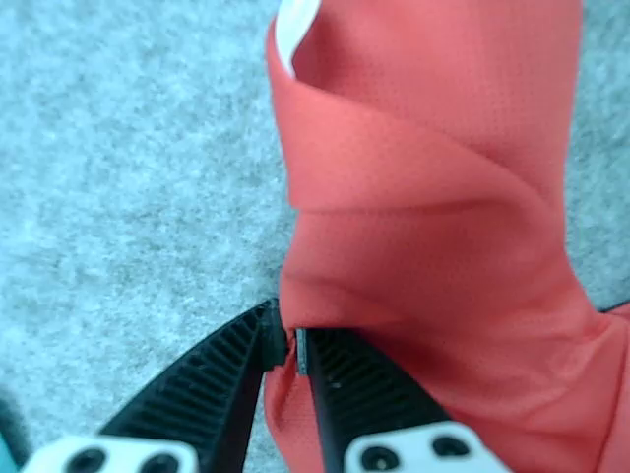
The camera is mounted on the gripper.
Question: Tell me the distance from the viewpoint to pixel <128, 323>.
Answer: 0.120 meters.

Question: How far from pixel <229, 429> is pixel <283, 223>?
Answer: 0.046 meters.

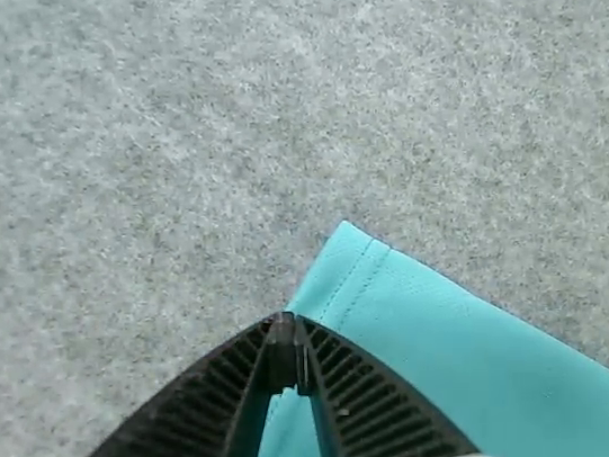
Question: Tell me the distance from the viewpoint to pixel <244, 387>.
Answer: 0.101 meters.

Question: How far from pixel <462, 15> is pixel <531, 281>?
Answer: 0.106 meters.

